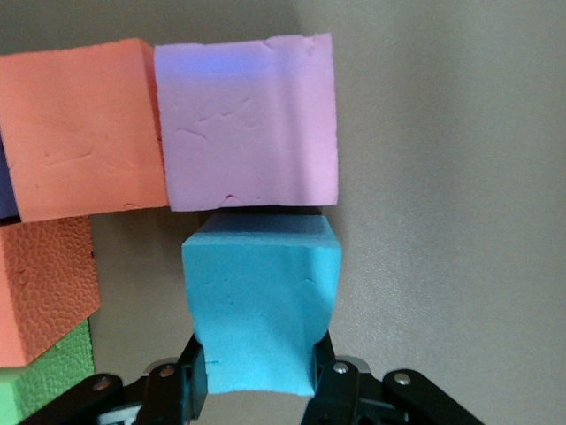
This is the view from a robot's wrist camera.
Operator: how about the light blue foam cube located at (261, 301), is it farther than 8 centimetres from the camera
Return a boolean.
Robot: true
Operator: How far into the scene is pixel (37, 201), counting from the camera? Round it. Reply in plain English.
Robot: The scene depth at pixel (37, 201) is 13 centimetres.
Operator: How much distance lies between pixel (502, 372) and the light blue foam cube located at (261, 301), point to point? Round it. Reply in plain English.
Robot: A straight line from pixel (502, 372) to the light blue foam cube located at (261, 301) would be 16 centimetres long.
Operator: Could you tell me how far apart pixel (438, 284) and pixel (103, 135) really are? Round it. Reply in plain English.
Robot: Taking depth into account, pixel (438, 284) and pixel (103, 135) are 18 centimetres apart.
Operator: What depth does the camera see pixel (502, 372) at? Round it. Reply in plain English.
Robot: The range from the camera to pixel (502, 372) is 20 centimetres.
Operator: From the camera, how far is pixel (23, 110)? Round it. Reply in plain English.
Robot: Along the camera's viewing axis, pixel (23, 110) is 13 centimetres out.
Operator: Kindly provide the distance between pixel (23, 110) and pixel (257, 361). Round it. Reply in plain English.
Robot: The estimated distance from pixel (257, 361) to pixel (23, 110) is 13 centimetres.
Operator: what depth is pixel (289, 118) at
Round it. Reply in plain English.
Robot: The picture puts pixel (289, 118) at a depth of 12 centimetres.
